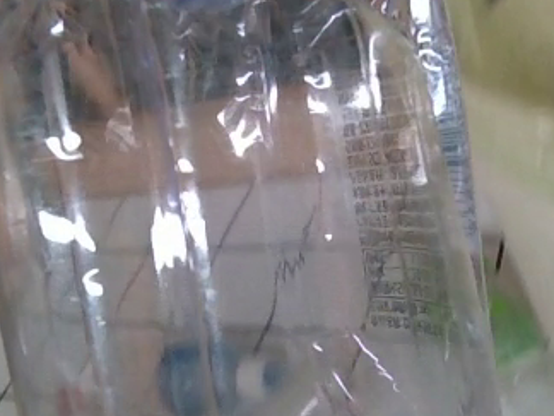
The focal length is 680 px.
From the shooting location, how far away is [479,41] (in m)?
0.335

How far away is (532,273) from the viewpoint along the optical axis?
0.293 meters

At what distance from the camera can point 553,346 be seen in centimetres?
35.8

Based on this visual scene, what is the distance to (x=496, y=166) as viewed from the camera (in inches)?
9.53

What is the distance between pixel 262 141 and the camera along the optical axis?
0.339 ft

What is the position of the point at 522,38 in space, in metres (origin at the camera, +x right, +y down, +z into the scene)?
(0.130, -0.090, 0.362)

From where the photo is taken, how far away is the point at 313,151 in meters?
0.101

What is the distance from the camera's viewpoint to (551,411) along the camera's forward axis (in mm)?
442

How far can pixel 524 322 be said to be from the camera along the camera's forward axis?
18.17 inches

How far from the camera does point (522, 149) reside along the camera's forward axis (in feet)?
0.710
